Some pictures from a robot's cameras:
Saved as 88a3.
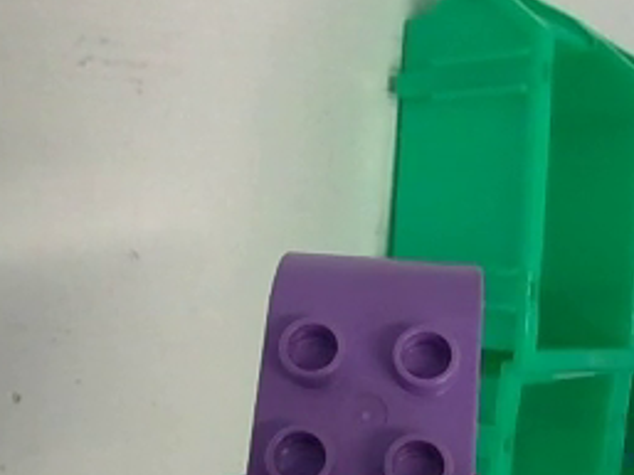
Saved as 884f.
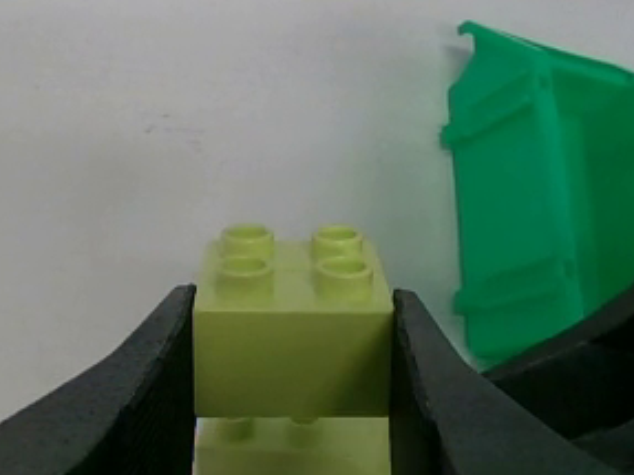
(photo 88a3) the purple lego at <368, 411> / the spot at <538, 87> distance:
28.7 cm
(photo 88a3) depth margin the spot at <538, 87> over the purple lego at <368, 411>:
26.3 cm
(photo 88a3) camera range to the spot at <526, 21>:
39.9 cm
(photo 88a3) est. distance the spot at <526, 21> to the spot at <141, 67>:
15.7 cm
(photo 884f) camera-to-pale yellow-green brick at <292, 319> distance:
13.1 cm
